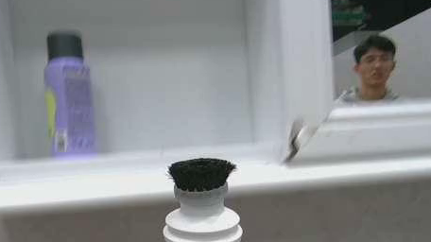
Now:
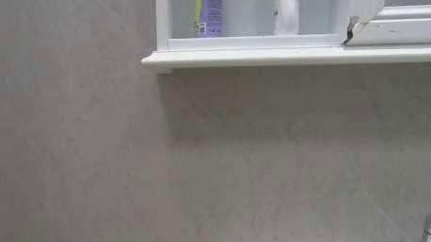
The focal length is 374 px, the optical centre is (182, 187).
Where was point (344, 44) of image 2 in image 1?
[287, 161]
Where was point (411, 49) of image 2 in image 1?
[379, 165]
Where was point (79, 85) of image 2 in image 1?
out of view
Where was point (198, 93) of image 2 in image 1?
[69, 229]
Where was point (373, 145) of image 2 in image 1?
out of view
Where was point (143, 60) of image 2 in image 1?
out of view
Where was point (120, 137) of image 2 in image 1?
out of view
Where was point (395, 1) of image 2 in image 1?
[340, 95]
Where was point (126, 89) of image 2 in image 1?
out of view
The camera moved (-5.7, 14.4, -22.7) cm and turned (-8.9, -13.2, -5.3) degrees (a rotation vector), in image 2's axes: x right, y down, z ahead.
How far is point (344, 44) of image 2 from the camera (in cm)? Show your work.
Same point in image 1: (287, 161)
Lens distortion: small
Without the rotation = (287, 161) rotated by (8.9, 13.2, 5.3) degrees = (397, 111)
Parallax in y = 111 - 44 = 67 px
Pixels from centre = 111 - 187 = -76 px
Depth = (focal length * move down - pixels from centre * move ahead) / parallax = (374 * 14.4 - (-76) * (-22.7)) / 67 = (5385.6 - 1725.2) / 67 = 3660.4 / 67 = 54.6 cm
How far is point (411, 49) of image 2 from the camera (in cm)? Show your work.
Same point in image 1: (379, 165)
Lens distortion: small
Without the rotation = (379, 165) rotated by (8.9, 13.2, 5.3) degrees = (517, 123)
Parallax in x = 517 - 411 = 106 px
Pixels from centre = 517 - 182 = 335 px
Depth = (focal length * move right - pixels from centre * move ahead) / parallax = (374 * (-5.7) - 335 * (-22.7)) / 106 = (-2131.8 - (-7604.5)) / 106 = 5472.7 / 106 = 51.6 cm
